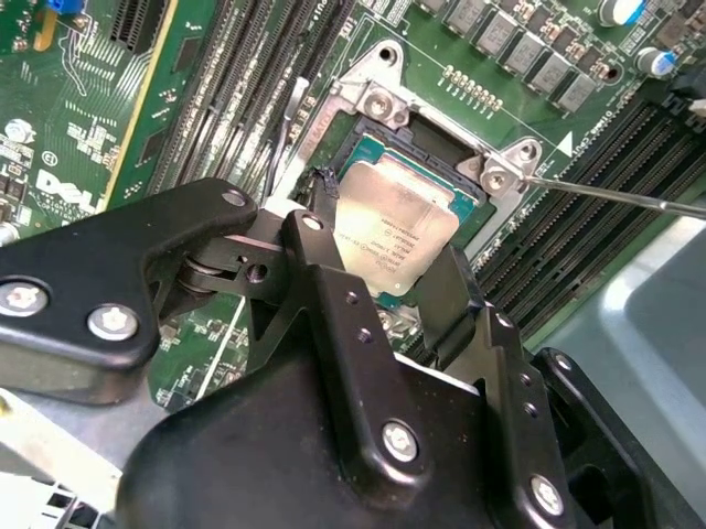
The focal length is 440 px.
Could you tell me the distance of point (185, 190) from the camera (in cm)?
10.1

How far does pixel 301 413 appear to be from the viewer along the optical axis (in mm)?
68

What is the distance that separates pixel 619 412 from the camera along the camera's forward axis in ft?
0.476

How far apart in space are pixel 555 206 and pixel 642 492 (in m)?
0.093

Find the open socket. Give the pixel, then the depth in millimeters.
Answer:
(419, 137), 144 millimeters

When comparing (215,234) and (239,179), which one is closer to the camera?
(215,234)

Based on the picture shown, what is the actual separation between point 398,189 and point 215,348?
4.37 inches

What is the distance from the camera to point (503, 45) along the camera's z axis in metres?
0.125

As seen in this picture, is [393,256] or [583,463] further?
[393,256]

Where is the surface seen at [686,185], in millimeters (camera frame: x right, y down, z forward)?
(115, -26, 148)

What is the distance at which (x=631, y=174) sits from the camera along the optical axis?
0.148 meters

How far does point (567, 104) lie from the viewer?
0.131 m

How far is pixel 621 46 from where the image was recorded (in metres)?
0.129

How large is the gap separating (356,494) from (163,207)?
0.067 metres

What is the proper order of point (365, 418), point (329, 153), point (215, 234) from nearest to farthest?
point (365, 418) < point (215, 234) < point (329, 153)

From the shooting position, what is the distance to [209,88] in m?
0.135

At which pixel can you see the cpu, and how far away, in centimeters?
(397, 226), 15.1 centimeters

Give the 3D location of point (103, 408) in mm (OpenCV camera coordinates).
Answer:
(-35, 21, 62)

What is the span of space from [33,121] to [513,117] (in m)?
0.158
